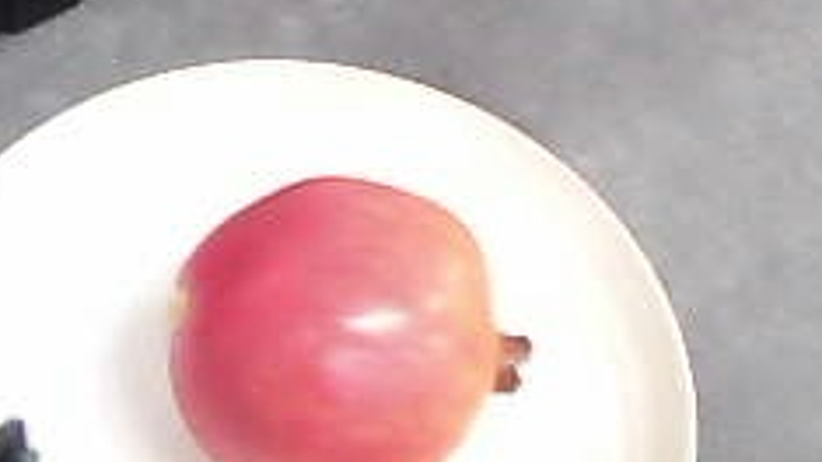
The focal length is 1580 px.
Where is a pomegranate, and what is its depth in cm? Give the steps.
Position in the image: (337, 348)
Edges: (186, 416), (483, 267)
Size in pixels = √((483 - 186)² + (416 - 267)²) = 332 px
True size ≈ 7.9 cm
Distance = focal length × true size / size in pixels = 1580 × 7.9 / 332 = 37.6 cm
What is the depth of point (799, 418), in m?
0.464
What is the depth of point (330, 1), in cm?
52.4
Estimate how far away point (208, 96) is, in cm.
46.1
